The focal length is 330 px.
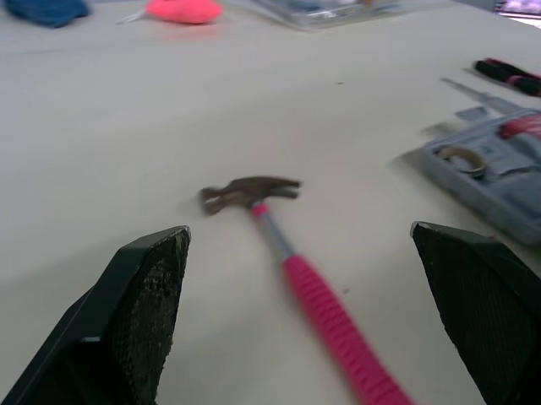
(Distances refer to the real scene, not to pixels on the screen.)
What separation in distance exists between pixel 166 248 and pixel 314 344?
0.113 m

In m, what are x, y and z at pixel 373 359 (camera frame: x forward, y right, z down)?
(0.156, 0.048, 0.074)

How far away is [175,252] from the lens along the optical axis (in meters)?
0.091

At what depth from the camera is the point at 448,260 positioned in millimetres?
84

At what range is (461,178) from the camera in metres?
0.269

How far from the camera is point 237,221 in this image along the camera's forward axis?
221 millimetres

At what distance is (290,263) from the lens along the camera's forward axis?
0.193m

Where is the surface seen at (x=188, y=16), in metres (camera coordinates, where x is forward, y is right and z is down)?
(0.509, -0.132, -0.290)

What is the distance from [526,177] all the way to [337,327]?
0.242 meters

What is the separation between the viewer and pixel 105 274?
0.066m

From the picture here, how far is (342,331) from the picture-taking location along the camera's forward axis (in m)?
0.166

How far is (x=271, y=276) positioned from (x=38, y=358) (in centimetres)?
14.4

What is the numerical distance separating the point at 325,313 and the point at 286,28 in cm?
50.1

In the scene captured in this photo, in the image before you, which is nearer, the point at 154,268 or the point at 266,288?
the point at 154,268

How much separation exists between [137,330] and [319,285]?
130mm

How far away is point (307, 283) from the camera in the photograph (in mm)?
182

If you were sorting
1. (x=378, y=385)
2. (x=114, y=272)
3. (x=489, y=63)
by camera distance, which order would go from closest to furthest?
(x=114, y=272)
(x=378, y=385)
(x=489, y=63)

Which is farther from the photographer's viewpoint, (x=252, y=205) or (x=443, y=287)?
(x=252, y=205)

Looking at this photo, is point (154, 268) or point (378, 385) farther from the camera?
point (378, 385)

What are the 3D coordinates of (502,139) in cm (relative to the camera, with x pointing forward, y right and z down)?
(33.3, 23.3, -6.4)

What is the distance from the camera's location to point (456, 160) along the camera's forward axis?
11.57 inches

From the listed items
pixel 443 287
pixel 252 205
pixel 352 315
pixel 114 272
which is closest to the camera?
pixel 114 272

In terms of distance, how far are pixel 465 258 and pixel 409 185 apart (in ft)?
0.681
